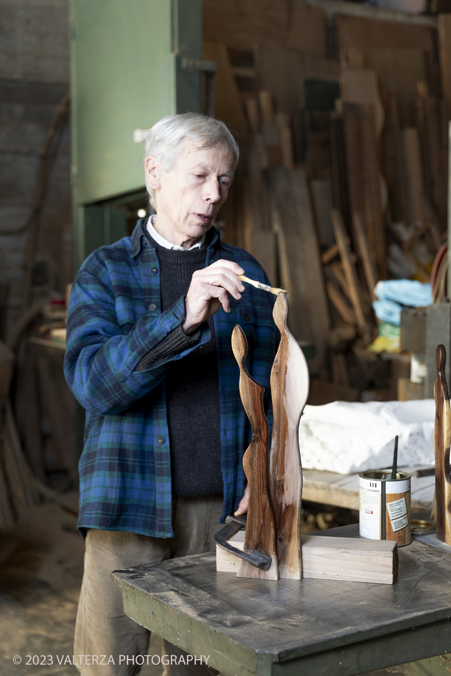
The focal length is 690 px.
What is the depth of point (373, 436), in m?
1.93
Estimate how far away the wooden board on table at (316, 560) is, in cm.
118.8
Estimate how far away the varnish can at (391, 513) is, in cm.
132.1
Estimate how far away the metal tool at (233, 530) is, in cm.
121.0
